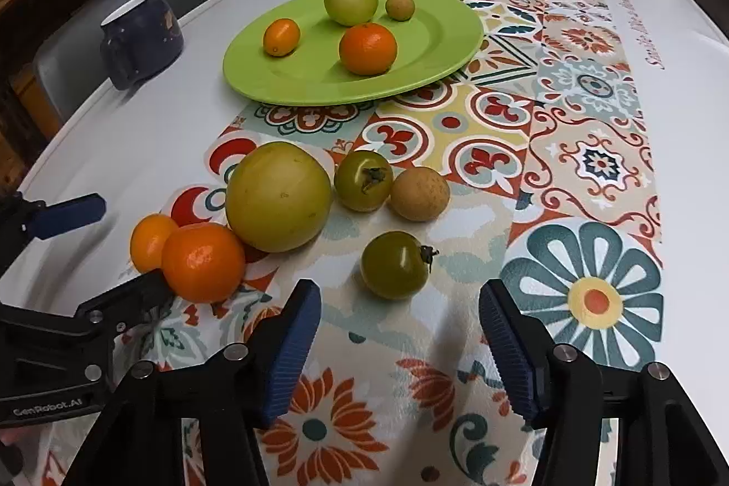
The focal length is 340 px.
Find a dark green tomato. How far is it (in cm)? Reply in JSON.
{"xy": [362, 181], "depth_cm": 15.6}
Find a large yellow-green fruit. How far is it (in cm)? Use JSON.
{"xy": [279, 194], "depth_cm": 13.3}
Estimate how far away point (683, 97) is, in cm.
23.3
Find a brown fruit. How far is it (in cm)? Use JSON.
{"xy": [420, 194], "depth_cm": 15.2}
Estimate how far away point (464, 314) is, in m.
0.139
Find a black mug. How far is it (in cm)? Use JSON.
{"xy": [144, 36], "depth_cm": 25.1}
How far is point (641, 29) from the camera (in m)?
0.318
